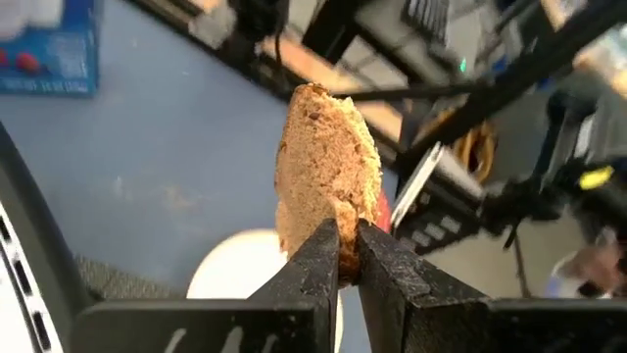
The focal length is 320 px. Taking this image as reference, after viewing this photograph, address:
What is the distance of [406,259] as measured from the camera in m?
0.07

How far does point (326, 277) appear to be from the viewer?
0.216 feet

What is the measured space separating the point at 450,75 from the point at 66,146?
0.80 metres

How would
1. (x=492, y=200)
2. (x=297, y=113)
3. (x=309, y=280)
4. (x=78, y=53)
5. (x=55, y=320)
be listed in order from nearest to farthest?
(x=309, y=280)
(x=297, y=113)
(x=55, y=320)
(x=78, y=53)
(x=492, y=200)

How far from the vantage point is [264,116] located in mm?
520

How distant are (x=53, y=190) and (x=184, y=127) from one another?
0.543 feet

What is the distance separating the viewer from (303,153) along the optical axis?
0.12 m

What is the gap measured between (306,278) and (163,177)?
37.3 centimetres

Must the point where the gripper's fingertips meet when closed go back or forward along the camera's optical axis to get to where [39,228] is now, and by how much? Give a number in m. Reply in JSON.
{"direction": "forward", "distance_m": 0.049}

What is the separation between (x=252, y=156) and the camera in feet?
1.54

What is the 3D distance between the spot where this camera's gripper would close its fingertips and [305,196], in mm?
20

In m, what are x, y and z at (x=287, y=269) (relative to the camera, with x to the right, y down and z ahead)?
(-0.006, 0.020, 0.069)

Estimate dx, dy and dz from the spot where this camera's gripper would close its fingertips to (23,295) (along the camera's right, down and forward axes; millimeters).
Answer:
(-143, 34, 33)

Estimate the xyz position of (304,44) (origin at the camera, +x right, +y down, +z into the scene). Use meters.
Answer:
(-0.025, -0.278, 0.652)

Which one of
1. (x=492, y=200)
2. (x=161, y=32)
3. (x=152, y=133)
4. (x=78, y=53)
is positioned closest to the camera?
(x=78, y=53)

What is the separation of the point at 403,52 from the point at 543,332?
0.79 meters

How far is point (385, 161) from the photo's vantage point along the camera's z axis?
60.3 cm

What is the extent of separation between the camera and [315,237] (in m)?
0.09

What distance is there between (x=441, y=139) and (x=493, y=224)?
269mm

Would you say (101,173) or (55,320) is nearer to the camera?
(55,320)

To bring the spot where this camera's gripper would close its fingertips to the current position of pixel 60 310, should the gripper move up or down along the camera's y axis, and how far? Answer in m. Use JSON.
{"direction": "down", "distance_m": 0.042}

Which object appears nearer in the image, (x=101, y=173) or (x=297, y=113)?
(x=297, y=113)

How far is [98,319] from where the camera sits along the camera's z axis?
0.114 ft

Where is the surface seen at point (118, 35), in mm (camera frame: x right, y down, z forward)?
(-285, -206, 450)

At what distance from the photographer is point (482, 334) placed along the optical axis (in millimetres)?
35

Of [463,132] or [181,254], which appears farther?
[463,132]

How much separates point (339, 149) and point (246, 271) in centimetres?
30.9
